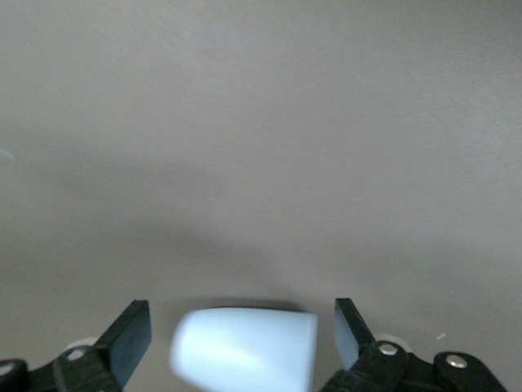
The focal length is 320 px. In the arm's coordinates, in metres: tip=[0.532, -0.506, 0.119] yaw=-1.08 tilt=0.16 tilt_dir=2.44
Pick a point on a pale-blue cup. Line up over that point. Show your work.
Pale-blue cup: pixel (244, 349)
Spot straight below the gripper: (271, 248)
Gap right in the picture ≈ -0.013 m
Gap up in the picture ≈ -0.059 m
Picture right, in the arm's axes = (cos(yaw), sin(yaw)) = (cos(-1.08), sin(-1.08)) = (0.471, -0.882)
Picture up, in the arm's axes = (-sin(yaw), cos(yaw)) = (0.882, 0.471)
Move = gap right × picture right + gap up × picture up = -0.013 × (0.471, -0.882) + (-0.059) × (0.882, 0.471) = (-0.058, -0.016) m
Goal = tip + move = (0.532, -0.506) + (-0.058, -0.016) = (0.474, -0.522) m
Distance to move = √((-0.058)² + (-0.016)²) = 0.060 m
Lined up to begin with (within 0.02 m)? 0.060 ≥ 0.02, so no
